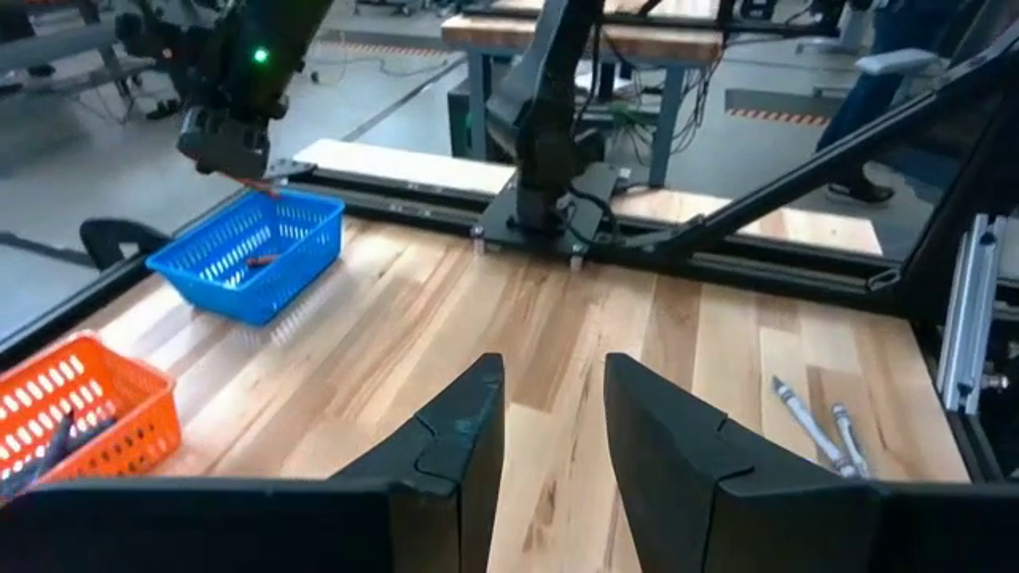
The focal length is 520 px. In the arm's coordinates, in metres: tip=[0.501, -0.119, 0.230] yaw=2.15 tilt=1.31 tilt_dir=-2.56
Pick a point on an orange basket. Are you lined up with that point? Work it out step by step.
Orange basket: pixel (80, 379)
Where the gripper would land if lowered straight down: below the image
Gap right in the image ≈ -0.334 m
Gap up in the image ≈ 0.193 m
Image right, in the arm's axes = (cos(yaw), sin(yaw)) = (cos(2.15), sin(2.15)) = (-0.547, 0.837)
Image up, in the arm's axes = (-sin(yaw), cos(yaw)) = (-0.837, -0.547)
Move = gap right × image right + gap up × image up = -0.334 × (-0.547, 0.837) + 0.193 × (-0.837, -0.547) = (0.021, -0.385) m
Goal = tip + move = (0.501, -0.119) + (0.021, -0.385) = (0.522, -0.504) m
Length of the move = √(0.021² + (-0.385)²) = 0.386 m
Lined up (within 0.02 m)? 0.386 ≥ 0.02, so no
